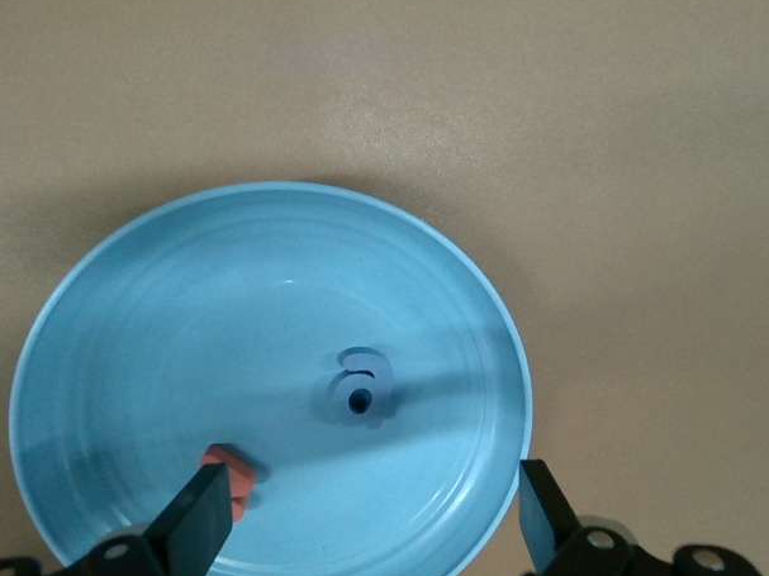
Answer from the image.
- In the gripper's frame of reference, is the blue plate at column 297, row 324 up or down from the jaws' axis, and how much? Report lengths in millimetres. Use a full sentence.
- In gripper coordinates, the vertical correction needed to align with the blue plate at column 297, row 324 is 40 millimetres up.
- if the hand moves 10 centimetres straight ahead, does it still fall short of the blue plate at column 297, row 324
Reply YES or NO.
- NO
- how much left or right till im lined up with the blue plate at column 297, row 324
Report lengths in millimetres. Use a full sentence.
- In the left-right direction, the blue plate at column 297, row 324 is displaced from the claw by 35 millimetres to the left.
